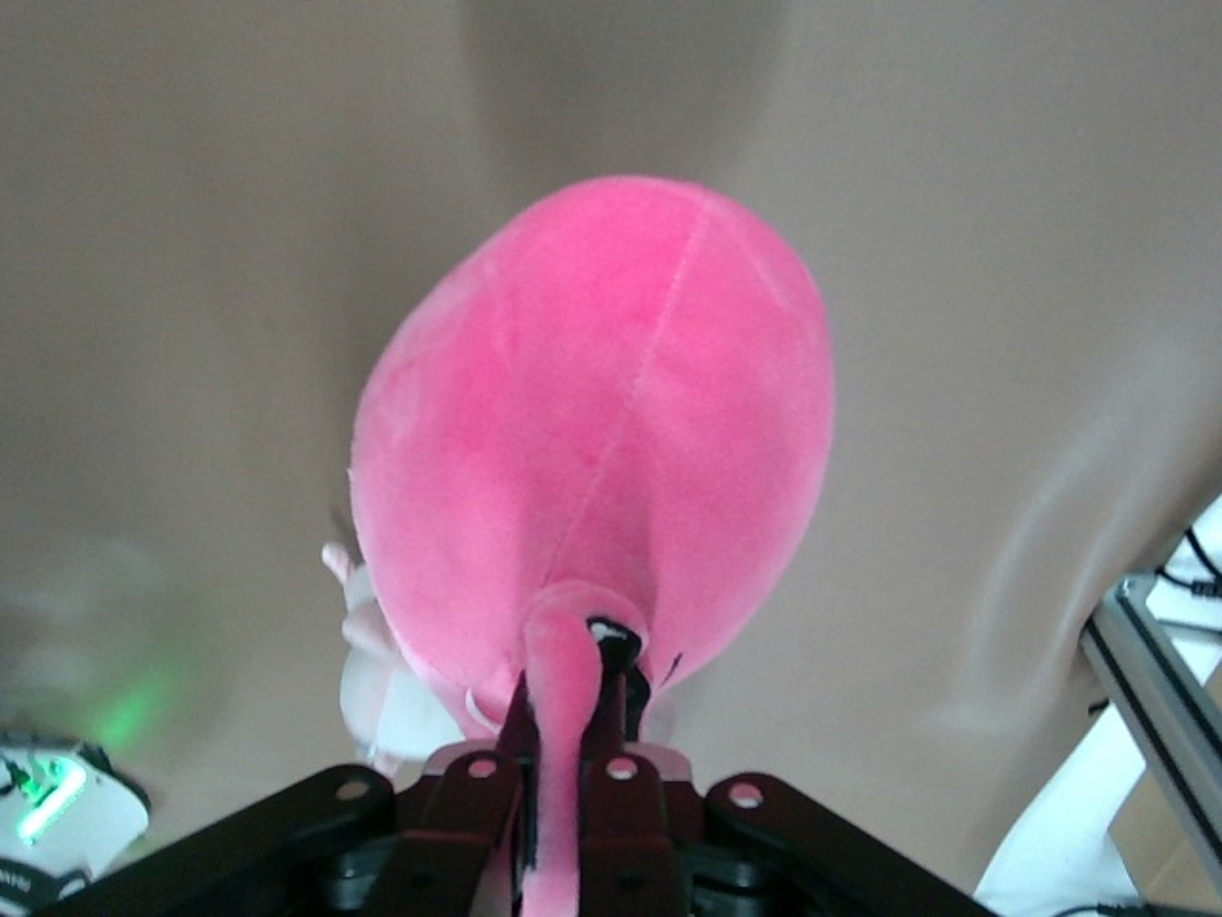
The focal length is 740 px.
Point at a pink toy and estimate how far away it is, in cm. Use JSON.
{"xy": [596, 419], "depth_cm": 16.8}
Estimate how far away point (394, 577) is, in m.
0.183
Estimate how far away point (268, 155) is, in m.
0.453
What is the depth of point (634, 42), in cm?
39.1
